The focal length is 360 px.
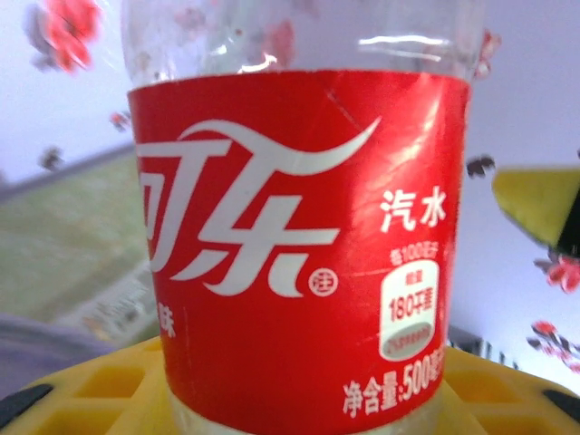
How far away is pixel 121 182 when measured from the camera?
1.915 ft

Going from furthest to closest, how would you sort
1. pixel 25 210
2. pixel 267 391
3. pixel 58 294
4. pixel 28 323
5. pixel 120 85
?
pixel 120 85 → pixel 25 210 → pixel 58 294 → pixel 28 323 → pixel 267 391

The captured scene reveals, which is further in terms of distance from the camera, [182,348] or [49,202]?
[49,202]

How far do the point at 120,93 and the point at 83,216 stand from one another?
20.2 centimetres

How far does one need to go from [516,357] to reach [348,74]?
2.635 feet

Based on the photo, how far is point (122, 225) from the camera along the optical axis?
53.3 cm

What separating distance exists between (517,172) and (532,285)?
0.450m

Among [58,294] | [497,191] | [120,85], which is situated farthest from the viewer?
[120,85]

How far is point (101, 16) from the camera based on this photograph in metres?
0.452

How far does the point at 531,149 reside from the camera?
50.7 centimetres

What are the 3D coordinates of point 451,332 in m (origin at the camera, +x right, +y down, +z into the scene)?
(0.321, 0.228, 0.703)

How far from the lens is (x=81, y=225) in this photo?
505 millimetres

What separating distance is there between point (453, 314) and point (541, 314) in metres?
0.144

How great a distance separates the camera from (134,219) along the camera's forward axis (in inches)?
21.52

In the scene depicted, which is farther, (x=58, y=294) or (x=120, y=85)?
(x=120, y=85)

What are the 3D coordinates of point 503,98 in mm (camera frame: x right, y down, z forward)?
(301, -168, 497)

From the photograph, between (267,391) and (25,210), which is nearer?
(267,391)

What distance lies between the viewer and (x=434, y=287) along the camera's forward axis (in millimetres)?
60

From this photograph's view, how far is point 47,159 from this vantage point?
0.525m

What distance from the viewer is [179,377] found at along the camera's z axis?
2.55 inches

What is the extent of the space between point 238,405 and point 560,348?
766mm

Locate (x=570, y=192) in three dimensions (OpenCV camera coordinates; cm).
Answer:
(19.3, -1.7, 24.2)
